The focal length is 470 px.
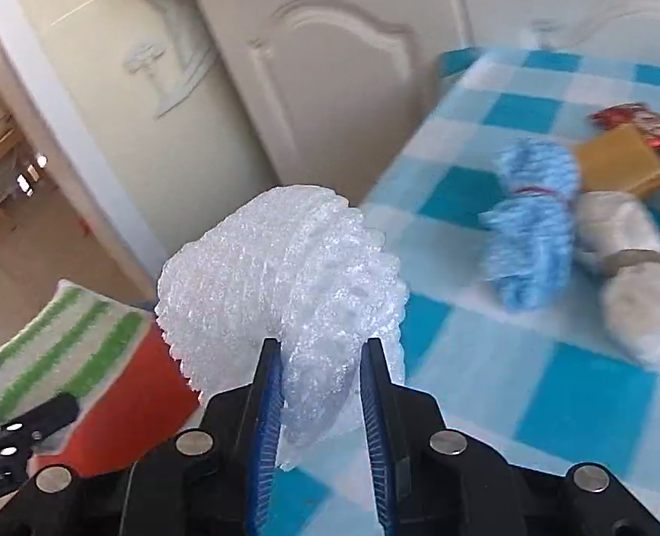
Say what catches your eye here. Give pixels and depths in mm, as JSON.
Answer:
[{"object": "sponge", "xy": [60, 349], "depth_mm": 264}, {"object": "blue-and-white checked cloth", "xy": [590, 417], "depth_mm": 174}, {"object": "tan packet", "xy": [620, 162], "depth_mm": 240}, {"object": "red wrapper", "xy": [639, 125], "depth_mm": 256}]

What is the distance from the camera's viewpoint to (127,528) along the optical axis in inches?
2.11

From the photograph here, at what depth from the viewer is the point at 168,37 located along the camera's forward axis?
0.673m

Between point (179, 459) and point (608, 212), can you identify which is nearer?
point (179, 459)

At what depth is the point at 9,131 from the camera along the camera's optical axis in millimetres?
2004

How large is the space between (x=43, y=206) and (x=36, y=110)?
2014 mm

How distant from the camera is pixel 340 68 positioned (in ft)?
1.861

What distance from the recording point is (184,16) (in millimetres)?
672

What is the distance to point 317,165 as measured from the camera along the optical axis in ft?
2.456

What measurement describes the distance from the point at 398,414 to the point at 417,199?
0.236m

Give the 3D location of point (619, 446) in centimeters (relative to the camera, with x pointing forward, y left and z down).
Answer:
(16.0, -12.2, 7.8)

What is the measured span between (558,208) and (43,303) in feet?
5.821

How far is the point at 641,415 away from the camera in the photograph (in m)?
0.165

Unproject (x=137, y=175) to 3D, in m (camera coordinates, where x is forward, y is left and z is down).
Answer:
(0.709, 0.315, -0.148)

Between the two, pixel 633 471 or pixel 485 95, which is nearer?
pixel 633 471

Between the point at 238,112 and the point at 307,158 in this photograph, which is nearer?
the point at 307,158

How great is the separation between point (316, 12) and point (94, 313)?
437mm

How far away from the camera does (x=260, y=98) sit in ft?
2.291
